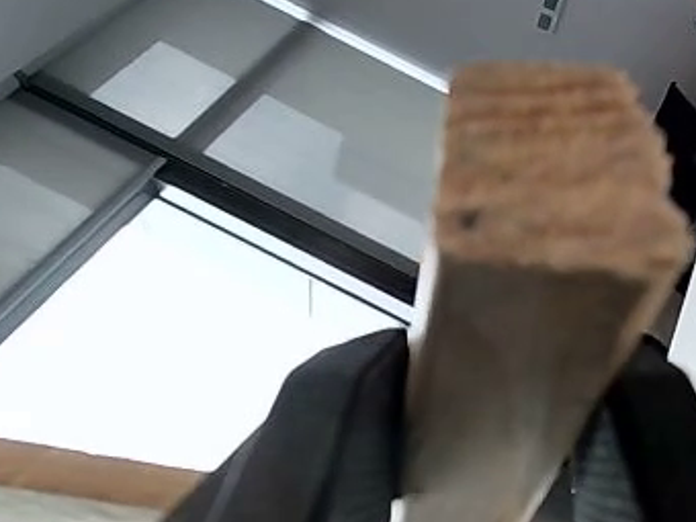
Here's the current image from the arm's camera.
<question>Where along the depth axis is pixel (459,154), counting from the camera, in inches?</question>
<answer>approx. 3.0 in</answer>
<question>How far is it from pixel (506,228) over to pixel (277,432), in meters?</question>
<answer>approx. 0.033 m</answer>
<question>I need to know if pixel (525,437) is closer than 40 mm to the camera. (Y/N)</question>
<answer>N</answer>
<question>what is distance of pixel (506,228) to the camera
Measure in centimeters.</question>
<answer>approx. 6.4 cm</answer>
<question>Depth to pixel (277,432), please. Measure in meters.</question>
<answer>approx. 0.069 m</answer>
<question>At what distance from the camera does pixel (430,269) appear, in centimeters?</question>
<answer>approx. 6.7 cm</answer>
